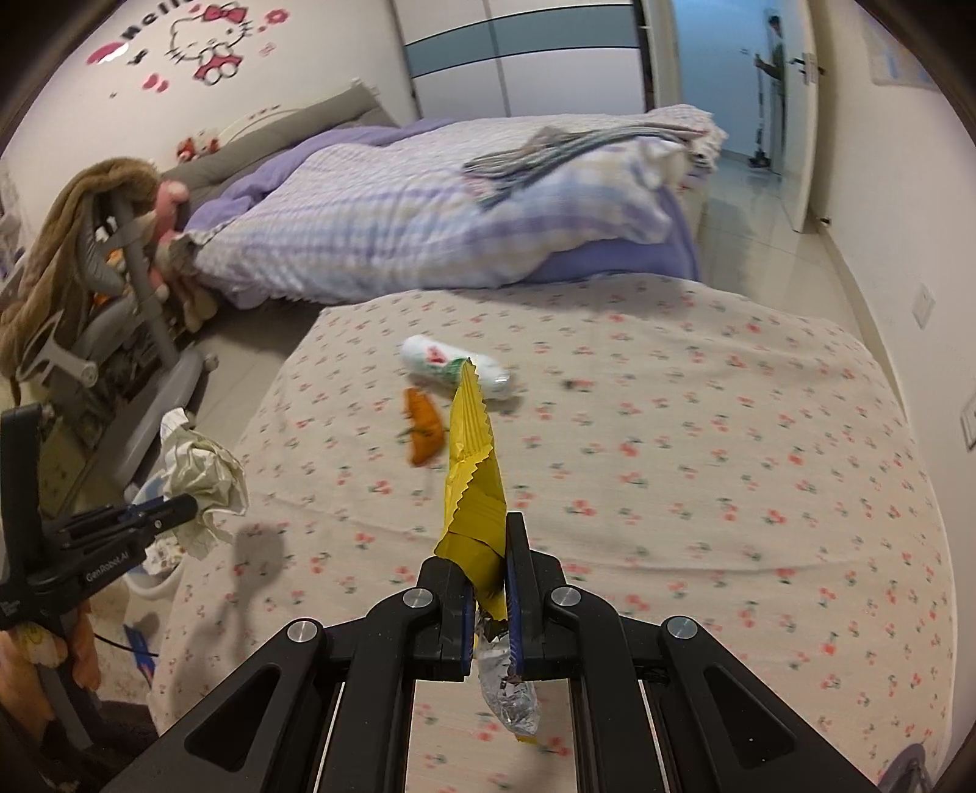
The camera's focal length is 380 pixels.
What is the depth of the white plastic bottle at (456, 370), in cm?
32.0
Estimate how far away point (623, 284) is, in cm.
37.4
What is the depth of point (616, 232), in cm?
32.3
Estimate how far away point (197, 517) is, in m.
0.20
